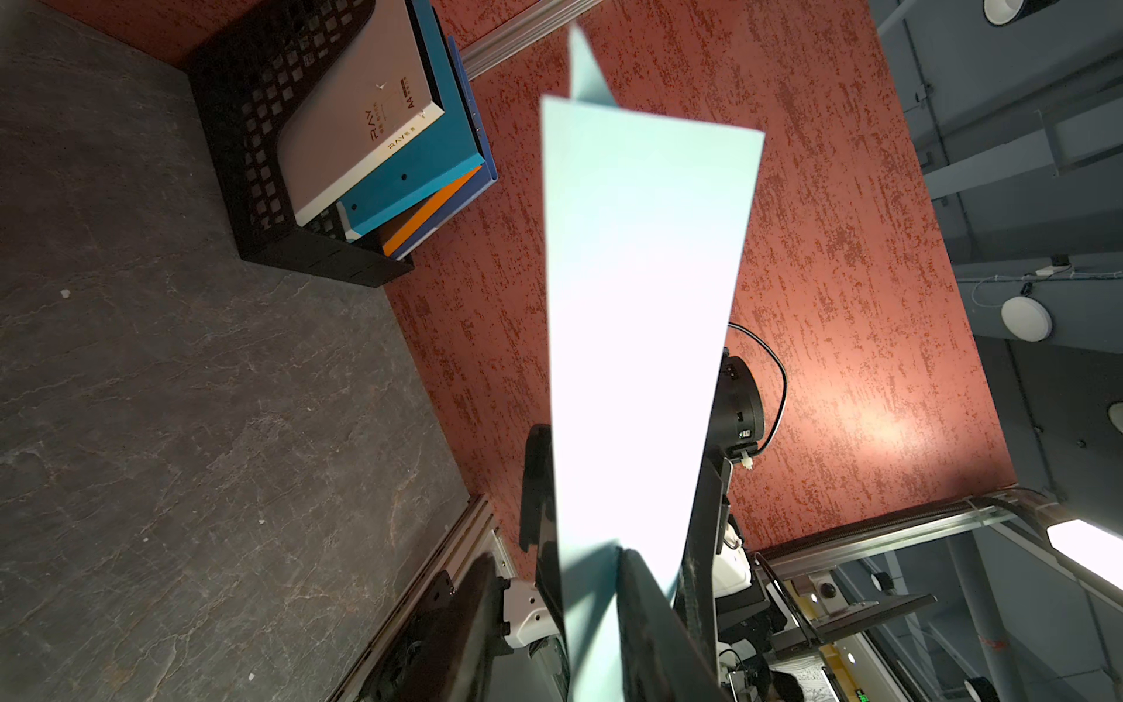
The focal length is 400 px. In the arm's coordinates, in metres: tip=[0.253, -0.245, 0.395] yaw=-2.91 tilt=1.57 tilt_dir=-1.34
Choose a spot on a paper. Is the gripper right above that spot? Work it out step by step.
Paper: pixel (649, 179)
Going straight down, the gripper lands at: (557, 571)
Gap right in the picture ~ -0.069 m (as if seen from straight overhead; perspective puts the point's pixel right of the landing spot)
Gap up in the picture ~ 0.000 m
Picture right, in the arm's axes = (cos(yaw), sin(yaw)) = (cos(-2.91), sin(-2.91)) = (-0.973, -0.230)
Picture up, in the arm's axes = (-sin(yaw), cos(yaw)) = (0.230, -0.973)
Move = gap right * picture right + gap up * picture up = -0.069 * (-0.973, -0.230) + 0.000 * (0.230, -0.973) = (0.067, 0.016) m
Target = tip + move = (0.253, -0.245) + (0.067, 0.016) = (0.320, -0.229) m
Distance to move = sqrt(0.067**2 + 0.016**2) = 0.069 m
Lined up (within 0.02 m)? 0.069 >= 0.02, so no
